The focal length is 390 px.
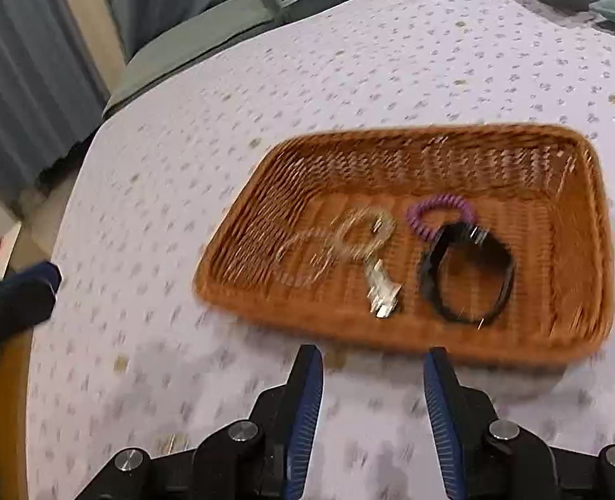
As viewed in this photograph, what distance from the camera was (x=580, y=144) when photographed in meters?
0.226

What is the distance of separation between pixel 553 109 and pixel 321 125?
0.966ft

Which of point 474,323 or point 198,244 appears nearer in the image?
point 474,323

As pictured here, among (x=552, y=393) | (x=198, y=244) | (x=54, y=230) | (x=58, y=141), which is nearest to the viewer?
(x=552, y=393)

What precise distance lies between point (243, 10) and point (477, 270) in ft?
5.285

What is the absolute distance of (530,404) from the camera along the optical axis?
0.195 meters

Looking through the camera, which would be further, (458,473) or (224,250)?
(224,250)

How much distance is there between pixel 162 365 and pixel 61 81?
88.92 inches

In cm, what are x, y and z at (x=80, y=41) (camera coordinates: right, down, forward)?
(-131.8, -113.3, 167.3)

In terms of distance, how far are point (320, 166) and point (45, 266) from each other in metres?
0.267

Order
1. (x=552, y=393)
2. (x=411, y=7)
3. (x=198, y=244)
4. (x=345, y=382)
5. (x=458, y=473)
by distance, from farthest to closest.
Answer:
(x=411, y=7), (x=198, y=244), (x=345, y=382), (x=552, y=393), (x=458, y=473)

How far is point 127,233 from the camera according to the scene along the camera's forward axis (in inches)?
19.31

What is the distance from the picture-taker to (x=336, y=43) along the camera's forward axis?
69.6cm

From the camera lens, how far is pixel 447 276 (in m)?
0.262

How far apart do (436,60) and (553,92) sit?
0.198m

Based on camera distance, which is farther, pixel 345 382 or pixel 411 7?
pixel 411 7

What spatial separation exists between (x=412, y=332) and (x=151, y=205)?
1.408 feet

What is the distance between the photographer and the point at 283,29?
90.4cm

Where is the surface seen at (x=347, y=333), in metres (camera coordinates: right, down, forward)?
(0.022, 0.047, 0.217)

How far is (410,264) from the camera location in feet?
0.922

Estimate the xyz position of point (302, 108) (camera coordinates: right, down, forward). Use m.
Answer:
(-0.012, -0.204, 0.541)

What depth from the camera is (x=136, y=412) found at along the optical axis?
0.297 m

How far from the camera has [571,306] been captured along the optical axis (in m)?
0.194
